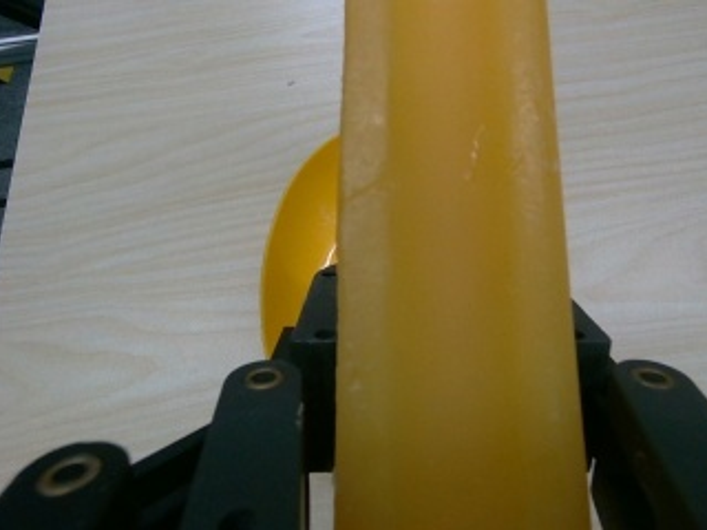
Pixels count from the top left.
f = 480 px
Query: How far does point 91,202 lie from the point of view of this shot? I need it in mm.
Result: 258
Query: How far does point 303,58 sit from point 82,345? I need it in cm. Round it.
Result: 19
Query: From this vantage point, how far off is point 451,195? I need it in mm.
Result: 69
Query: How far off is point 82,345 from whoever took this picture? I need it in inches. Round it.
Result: 9
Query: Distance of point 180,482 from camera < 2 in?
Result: no
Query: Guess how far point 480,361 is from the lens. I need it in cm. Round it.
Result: 6
